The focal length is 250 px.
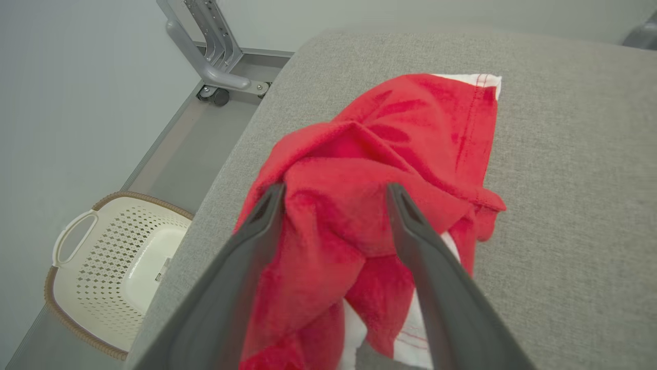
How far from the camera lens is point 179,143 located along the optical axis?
29.11 inches

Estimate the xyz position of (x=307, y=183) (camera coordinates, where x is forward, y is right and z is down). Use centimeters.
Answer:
(10.7, -0.9, 0.3)

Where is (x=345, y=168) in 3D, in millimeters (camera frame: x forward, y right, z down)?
(112, 8, -4)

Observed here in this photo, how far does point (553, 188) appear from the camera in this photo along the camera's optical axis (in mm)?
170

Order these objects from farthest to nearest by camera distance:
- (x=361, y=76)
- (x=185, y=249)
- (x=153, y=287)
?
(x=153, y=287) → (x=361, y=76) → (x=185, y=249)

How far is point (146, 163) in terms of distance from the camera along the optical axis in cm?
63.8

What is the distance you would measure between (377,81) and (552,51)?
0.180m

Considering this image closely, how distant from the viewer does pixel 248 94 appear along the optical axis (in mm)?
738

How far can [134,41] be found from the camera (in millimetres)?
520

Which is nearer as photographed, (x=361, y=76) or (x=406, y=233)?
(x=406, y=233)

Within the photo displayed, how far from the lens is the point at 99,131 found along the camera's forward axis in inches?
19.81

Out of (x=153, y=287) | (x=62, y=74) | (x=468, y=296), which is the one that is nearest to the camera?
(x=468, y=296)

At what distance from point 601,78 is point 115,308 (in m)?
0.858

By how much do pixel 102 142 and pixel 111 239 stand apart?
21.1 centimetres

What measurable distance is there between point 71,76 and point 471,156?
65.5cm

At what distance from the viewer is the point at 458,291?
0.063 m

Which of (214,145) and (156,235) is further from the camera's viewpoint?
(214,145)

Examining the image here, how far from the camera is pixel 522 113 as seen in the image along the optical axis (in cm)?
20.5

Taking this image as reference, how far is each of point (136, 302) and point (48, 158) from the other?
348 millimetres

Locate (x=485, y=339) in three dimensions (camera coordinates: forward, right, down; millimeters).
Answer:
(54, 35, 36)

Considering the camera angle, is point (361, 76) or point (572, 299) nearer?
point (572, 299)

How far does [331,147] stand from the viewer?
0.126 metres

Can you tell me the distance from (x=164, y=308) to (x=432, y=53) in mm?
339
